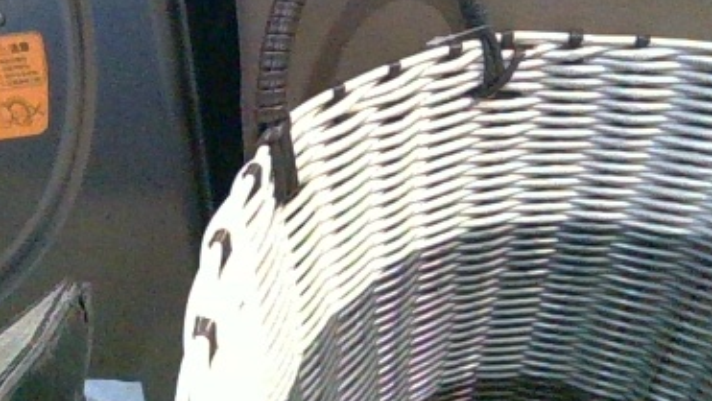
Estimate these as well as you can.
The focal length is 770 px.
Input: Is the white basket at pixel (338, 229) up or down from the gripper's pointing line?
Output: down
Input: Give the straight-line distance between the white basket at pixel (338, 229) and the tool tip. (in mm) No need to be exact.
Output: 277 millimetres
